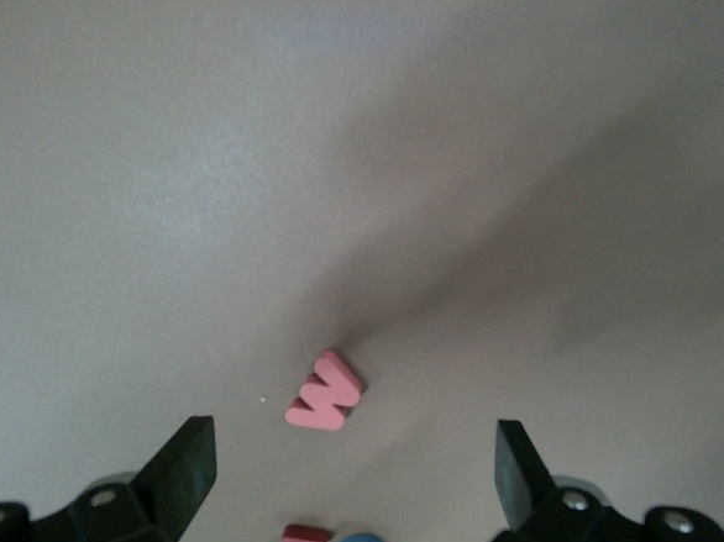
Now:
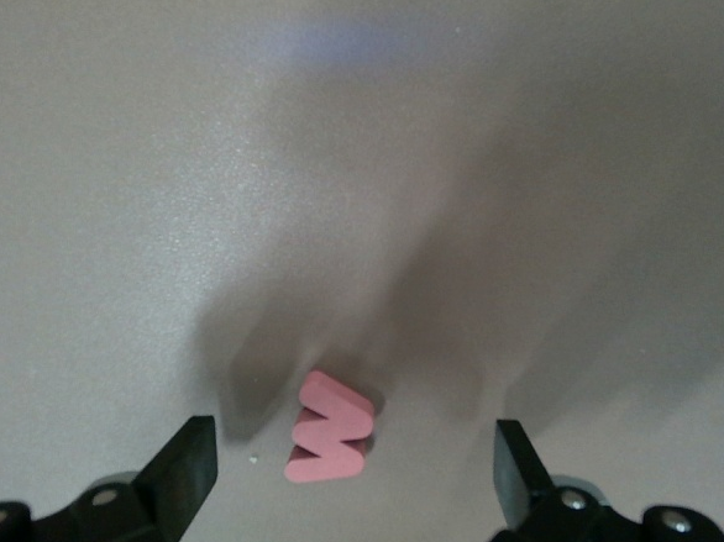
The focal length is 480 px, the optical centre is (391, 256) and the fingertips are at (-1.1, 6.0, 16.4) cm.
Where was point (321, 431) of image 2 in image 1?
[321, 394]
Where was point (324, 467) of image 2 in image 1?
[315, 419]
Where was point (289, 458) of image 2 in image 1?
[290, 405]
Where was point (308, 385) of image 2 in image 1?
[321, 360]
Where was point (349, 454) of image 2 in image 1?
[335, 415]
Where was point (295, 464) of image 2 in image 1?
[294, 411]
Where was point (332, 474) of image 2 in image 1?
[320, 426]
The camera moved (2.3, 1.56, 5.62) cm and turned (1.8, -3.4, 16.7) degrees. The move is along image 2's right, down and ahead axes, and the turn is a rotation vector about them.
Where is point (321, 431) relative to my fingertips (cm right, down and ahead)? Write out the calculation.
Same point in image 1: (321, 394)
Lens distortion: small
Without the rotation = (321, 394) rotated by (-1.8, 3.4, -16.7) degrees = (394, 420)
Parallax in x = 394 − 321 = 73 px
Pixels from centre = 394 − 391 = 3 px
Depth = (focal length × move right − pixels from centre × move ahead) / parallax = (480 × 2.3 − 3 × 5.62) / 73 = (1104 − 16.86) / 73 = 1087.14 / 73 = 14.9 cm
Right of the camera = (x − centre x) × depth / focal length = (321 − 391) × 14.9 / 480 = -2.2 cm
Down from the camera = (y − centre y) × depth / focal length = (431 − 256) × 14.9 / 480 = 5.4 cm
From the fingertips = (right, down, depth) − fingertips = (-2.2, 5.4, 14.9) − (-1.1, 6.0, 16.4) = (-1.1, -0.6, -1.5) cm
Is that point where the fingertips would close? yes
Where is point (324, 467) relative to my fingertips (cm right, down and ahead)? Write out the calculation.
Same point in image 1: (315, 419)
Lens distortion: small
Without the rotation = (315, 419) rotated by (-1.8, 3.4, -16.7) degrees = (395, 446)
Parallax in x = 395 − 324 = 71 px
Pixels from centre = 395 − 391 = 4 px
Depth = (focal length × move right − pixels from centre × move ahead) / parallax = (480 × 2.3 − 4 × 5.62) / 71 = (1104 − 22.48) / 71 = 1081.52 / 71 = 15.2 cm
Right of the camera = (x − centre x) × depth / focal length = (324 − 391) × 15.2 / 480 = -2.1 cm
Down from the camera = (y − centre y) × depth / focal length = (467 − 256) × 15.2 / 480 = 6.7 cm
From the fingertips = (right, down, depth) − fingertips = (-2.1, 6.7, 15.2) − (-1.1, 6.0, 16.4) = (-1.0, 0.7, -1.2) cm
Is that point where the fingertips would close? yes
